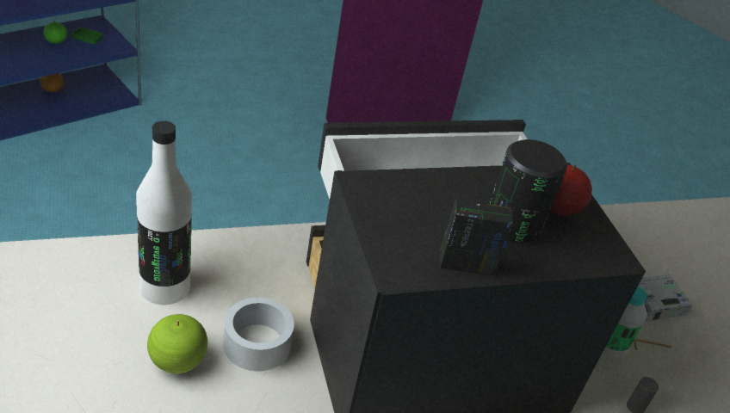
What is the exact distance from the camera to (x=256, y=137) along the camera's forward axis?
2.870 m

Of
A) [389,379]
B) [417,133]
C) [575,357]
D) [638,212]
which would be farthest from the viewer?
[638,212]

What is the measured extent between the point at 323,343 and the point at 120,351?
0.944 ft

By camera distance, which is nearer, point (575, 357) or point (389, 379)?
point (389, 379)

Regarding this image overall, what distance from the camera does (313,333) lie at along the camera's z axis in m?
1.216

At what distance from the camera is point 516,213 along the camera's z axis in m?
0.968

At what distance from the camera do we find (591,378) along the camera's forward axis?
123.6 cm

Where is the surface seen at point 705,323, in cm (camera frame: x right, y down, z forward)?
(58.1, 19.9, 137.0)

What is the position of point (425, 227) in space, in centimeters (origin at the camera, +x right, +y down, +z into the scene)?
(7.5, 2.6, 99.4)

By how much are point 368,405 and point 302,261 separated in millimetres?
360

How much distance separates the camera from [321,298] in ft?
3.794

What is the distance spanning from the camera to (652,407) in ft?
3.970

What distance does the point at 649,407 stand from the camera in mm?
1209

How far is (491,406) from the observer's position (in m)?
1.108

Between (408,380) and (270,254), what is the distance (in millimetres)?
408

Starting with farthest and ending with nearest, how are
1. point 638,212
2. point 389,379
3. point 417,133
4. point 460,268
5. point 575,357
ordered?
point 638,212 → point 417,133 → point 575,357 → point 389,379 → point 460,268

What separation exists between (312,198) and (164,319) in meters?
1.568

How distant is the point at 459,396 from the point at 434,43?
1.910 metres

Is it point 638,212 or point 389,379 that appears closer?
point 389,379

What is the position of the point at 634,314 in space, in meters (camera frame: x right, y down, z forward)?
(0.411, 0.165, 1.224)

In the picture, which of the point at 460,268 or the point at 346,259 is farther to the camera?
the point at 346,259

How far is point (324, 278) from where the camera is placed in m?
1.131

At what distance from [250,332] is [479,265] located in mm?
423
